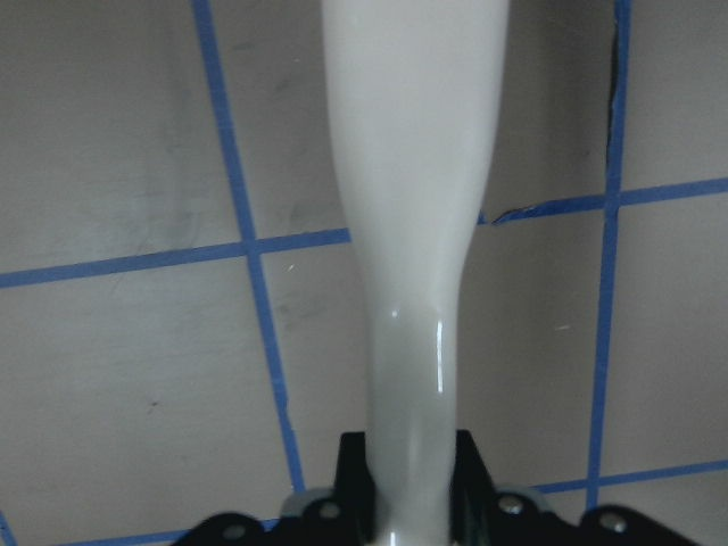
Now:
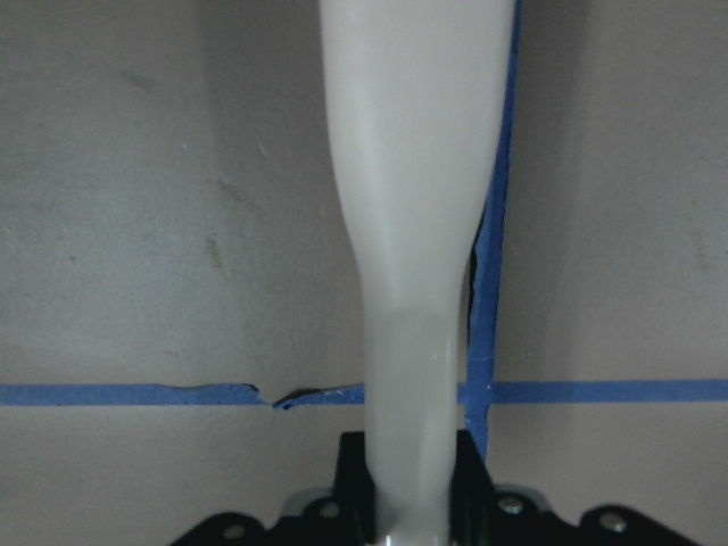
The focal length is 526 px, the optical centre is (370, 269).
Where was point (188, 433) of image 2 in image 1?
hidden
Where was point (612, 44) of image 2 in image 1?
out of view
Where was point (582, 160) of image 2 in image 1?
[663, 51]
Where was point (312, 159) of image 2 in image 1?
[522, 65]
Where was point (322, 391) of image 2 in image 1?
[522, 209]
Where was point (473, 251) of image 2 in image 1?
[607, 110]
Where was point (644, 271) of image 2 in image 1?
[699, 111]
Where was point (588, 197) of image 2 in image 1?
[667, 71]
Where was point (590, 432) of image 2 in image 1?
[676, 219]
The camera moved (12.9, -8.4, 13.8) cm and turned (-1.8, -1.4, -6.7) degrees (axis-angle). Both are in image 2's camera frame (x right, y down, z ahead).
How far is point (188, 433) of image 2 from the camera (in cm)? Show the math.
Match in image 1: hidden, so can't triangulate
Estimated depth ≈ 21.1 cm
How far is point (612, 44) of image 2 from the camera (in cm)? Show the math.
Match in image 1: out of view, so can't triangulate
Estimated depth ≈ 15.0 cm
